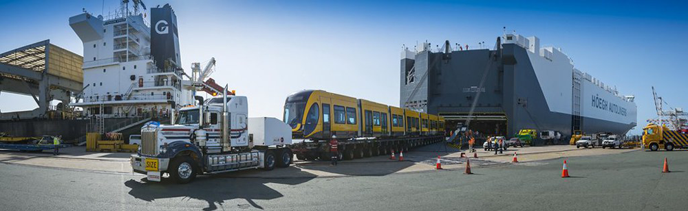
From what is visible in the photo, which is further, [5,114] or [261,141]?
[5,114]

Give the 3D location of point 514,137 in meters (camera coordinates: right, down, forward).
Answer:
(18.84, 3.54, 44.25)

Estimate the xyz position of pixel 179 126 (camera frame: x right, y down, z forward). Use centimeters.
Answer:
(-526, 67, 1276)

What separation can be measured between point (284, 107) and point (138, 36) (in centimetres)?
3598

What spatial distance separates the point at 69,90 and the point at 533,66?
62762 mm

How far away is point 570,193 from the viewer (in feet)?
31.1

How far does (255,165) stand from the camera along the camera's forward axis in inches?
577

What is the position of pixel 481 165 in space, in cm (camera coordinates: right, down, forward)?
(610, 264, 1777)

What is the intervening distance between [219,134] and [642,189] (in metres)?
12.3

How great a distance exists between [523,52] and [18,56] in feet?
203

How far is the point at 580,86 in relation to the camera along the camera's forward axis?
66.1m

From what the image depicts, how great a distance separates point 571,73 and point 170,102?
6496cm

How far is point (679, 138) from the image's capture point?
30.8 metres

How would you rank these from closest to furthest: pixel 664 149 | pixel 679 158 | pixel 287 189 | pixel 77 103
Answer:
pixel 287 189 < pixel 679 158 < pixel 664 149 < pixel 77 103

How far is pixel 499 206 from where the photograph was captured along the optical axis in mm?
7879

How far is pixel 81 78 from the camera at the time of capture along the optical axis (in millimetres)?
56969

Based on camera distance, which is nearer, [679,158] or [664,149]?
[679,158]

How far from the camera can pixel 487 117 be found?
48.1 metres

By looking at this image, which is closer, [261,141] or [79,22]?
[261,141]

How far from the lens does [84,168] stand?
16234 mm

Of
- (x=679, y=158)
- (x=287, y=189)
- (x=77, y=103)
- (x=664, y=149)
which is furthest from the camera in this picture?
(x=77, y=103)

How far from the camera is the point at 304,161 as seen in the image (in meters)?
20.1

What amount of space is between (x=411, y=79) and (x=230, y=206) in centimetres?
4762
